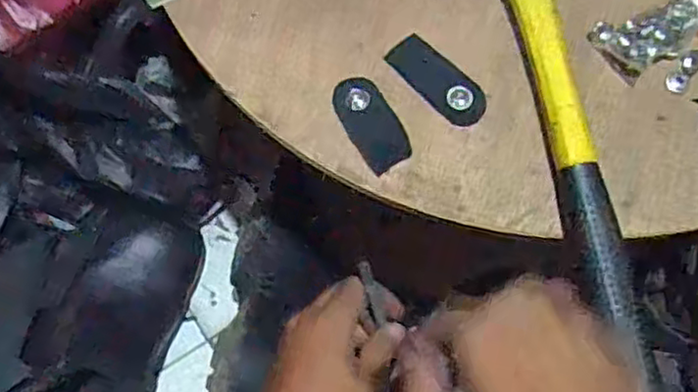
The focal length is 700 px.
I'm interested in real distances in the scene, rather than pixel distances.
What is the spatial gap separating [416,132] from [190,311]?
382mm

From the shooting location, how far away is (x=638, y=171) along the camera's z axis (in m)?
0.38

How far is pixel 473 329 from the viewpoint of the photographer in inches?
10.58

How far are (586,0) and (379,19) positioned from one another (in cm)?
12.0

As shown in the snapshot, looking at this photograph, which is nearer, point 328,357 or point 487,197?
point 487,197

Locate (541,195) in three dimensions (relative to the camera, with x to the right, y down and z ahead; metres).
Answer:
(0.104, 0.000, 0.379)

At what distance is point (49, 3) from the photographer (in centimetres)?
62.6

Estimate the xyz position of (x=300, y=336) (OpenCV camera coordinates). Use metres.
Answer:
(-0.031, 0.091, 0.455)

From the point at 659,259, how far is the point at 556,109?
31.9 cm

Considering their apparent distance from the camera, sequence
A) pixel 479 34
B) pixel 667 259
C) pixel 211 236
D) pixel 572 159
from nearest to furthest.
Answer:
pixel 572 159 → pixel 479 34 → pixel 667 259 → pixel 211 236

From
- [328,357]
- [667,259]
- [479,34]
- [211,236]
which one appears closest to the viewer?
[479,34]

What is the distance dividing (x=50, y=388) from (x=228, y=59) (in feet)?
1.19

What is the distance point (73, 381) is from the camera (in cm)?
61.4

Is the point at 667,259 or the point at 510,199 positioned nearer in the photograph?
the point at 510,199

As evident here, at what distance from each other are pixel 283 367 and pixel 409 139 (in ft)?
0.56

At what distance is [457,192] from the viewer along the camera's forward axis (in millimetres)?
381

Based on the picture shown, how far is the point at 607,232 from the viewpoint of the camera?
1.181 feet

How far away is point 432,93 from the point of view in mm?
394

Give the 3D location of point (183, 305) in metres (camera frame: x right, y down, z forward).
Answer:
(-0.160, 0.106, 0.681)

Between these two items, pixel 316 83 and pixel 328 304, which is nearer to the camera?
pixel 316 83

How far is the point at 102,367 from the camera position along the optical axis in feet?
2.07

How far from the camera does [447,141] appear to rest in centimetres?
38.9

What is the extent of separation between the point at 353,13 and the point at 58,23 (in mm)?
337
